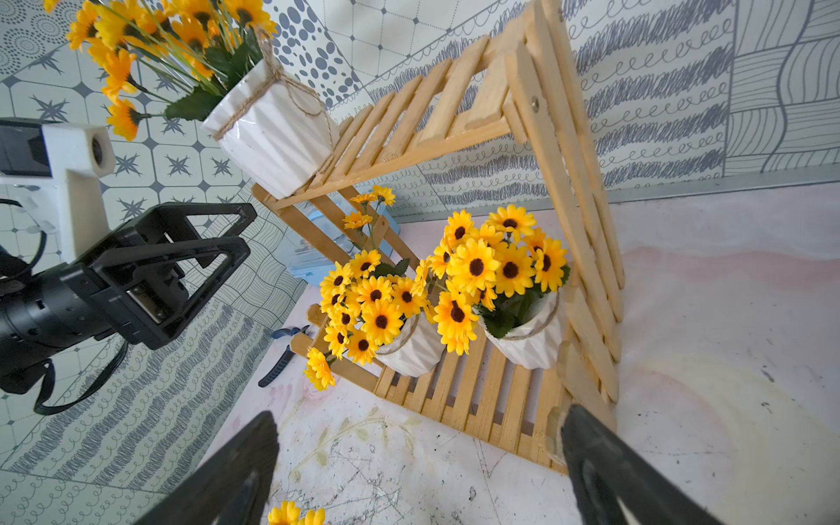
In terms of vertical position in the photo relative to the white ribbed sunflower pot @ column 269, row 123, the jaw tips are further down.
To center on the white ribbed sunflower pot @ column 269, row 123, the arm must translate left.
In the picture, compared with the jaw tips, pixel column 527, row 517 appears lower.
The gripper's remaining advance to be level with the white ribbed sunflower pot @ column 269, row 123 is 0.189 meters.
